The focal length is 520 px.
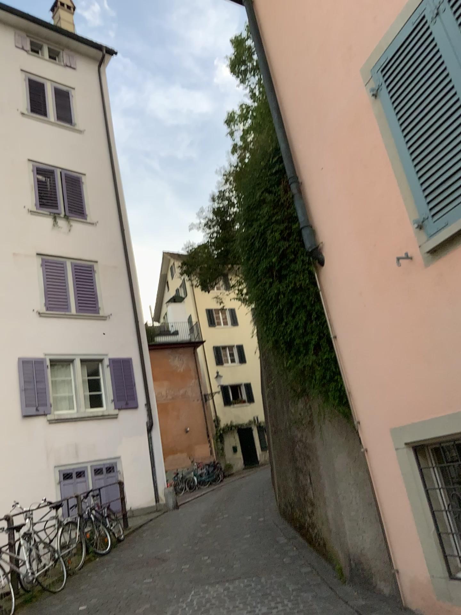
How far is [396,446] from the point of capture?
3.94 m

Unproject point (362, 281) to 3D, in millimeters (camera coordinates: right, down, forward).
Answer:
(1075, -203, 4223)

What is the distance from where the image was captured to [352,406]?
4543 millimetres

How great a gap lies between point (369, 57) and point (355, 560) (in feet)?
13.8

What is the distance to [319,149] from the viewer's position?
4699mm

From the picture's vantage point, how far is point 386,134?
377 centimetres

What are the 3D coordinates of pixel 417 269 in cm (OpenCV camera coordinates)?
(129, -26, 358)

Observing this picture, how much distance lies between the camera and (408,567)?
3.93 m

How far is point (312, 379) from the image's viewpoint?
16.2ft

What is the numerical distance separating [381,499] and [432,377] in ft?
4.25

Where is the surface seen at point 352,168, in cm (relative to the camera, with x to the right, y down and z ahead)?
(99, -113, 422)

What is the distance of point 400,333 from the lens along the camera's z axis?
380 cm

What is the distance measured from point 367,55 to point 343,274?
1.73 metres

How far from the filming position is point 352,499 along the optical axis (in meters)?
4.65

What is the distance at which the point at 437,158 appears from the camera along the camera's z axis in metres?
3.34
